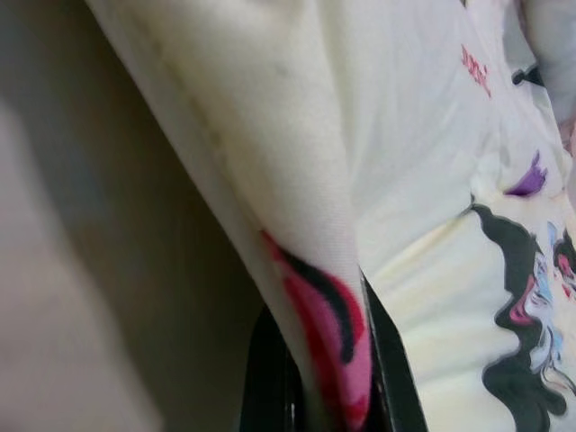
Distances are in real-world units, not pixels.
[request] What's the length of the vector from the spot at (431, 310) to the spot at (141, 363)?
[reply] about 9.6 centimetres
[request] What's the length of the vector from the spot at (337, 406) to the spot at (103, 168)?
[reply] about 6.5 centimetres
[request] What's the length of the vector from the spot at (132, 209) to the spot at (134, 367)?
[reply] about 3.4 centimetres
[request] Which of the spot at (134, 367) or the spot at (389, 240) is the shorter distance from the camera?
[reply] the spot at (134, 367)
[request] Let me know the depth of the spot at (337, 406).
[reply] about 6.3 centimetres
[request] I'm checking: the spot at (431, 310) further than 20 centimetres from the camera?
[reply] no
